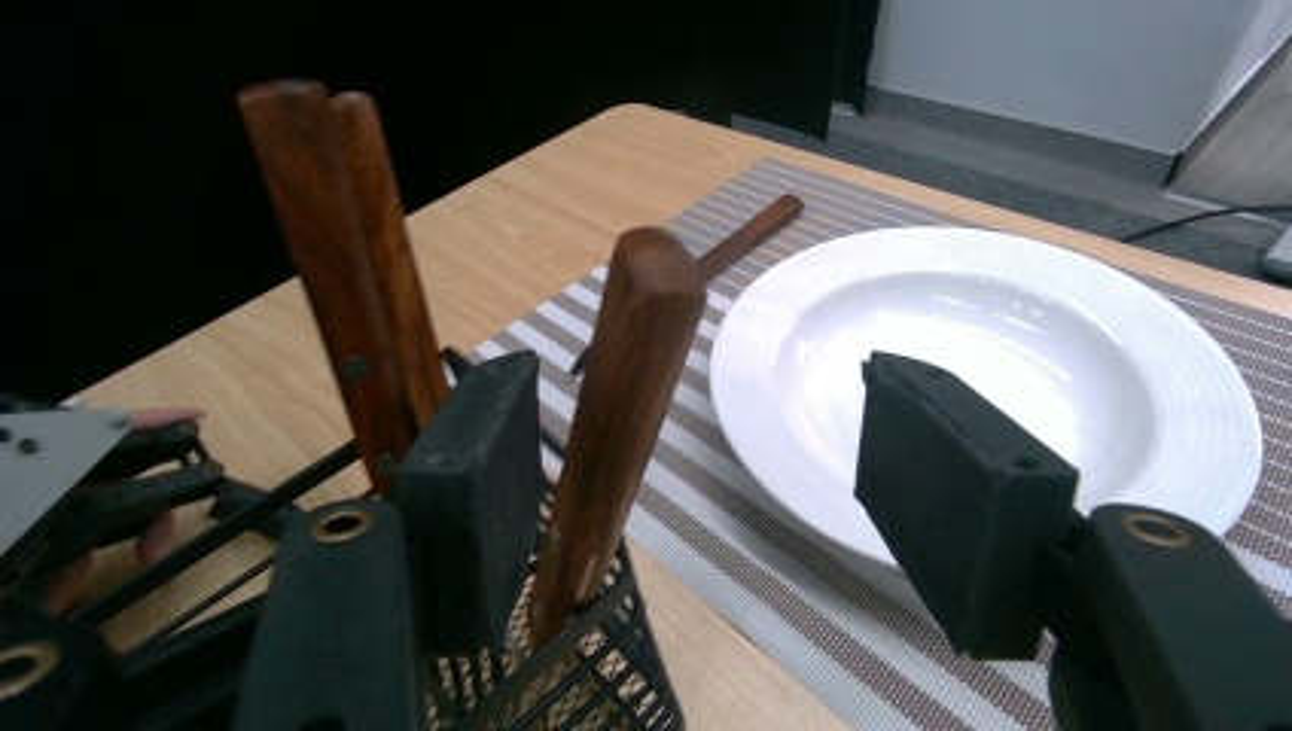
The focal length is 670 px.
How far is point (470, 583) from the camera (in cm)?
7.0
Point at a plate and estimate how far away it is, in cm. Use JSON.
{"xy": [988, 303], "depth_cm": 33.5}
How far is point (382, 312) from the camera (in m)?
0.154
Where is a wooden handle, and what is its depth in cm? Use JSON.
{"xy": [653, 300], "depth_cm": 8.4}
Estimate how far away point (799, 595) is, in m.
0.259
